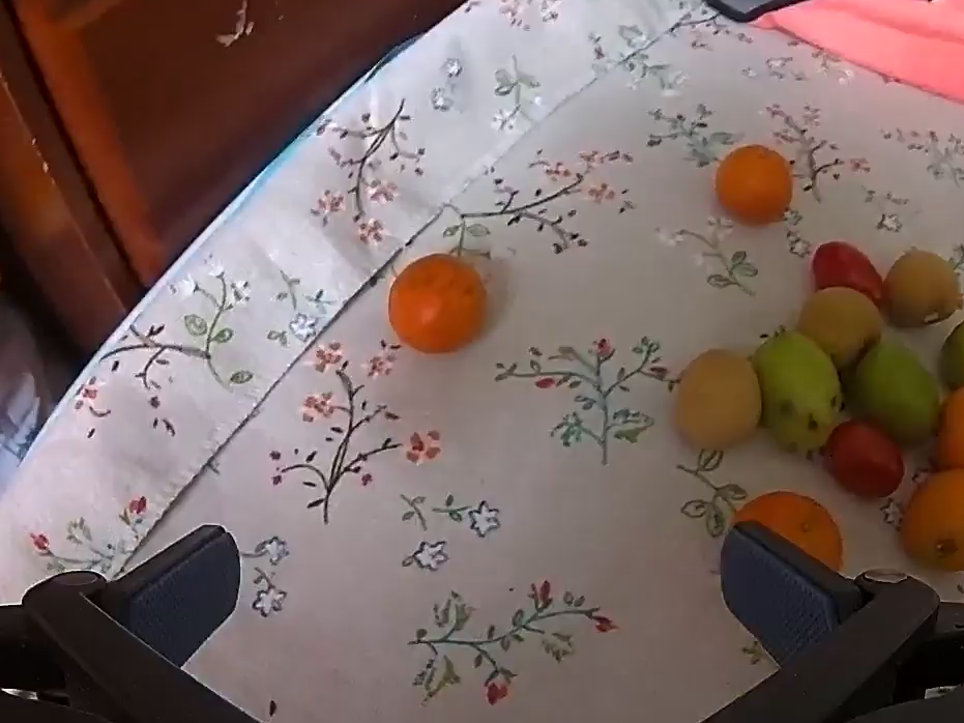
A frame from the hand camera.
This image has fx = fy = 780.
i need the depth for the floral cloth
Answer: 21.3 cm
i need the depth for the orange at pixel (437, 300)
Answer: 23.3 cm
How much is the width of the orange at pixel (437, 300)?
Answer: 3.0 cm
